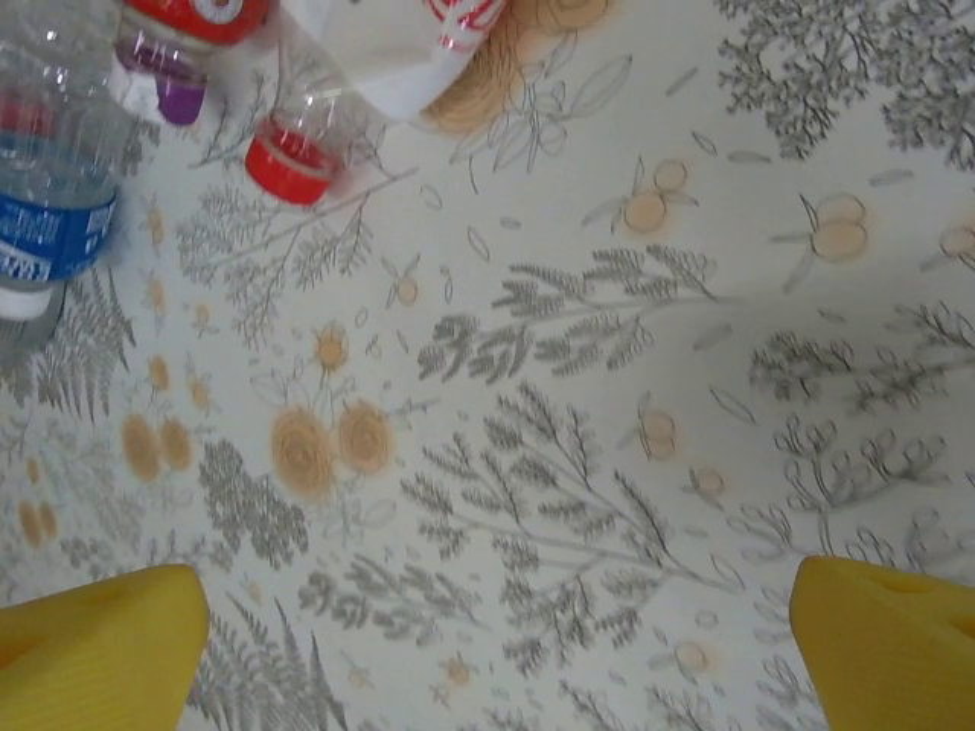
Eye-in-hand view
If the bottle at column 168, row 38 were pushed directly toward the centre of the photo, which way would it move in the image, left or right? Right
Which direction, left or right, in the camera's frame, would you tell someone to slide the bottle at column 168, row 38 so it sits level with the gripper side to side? Right
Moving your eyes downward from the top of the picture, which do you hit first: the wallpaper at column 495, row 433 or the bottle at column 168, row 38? The bottle
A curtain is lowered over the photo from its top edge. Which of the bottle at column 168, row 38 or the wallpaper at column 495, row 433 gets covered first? The bottle
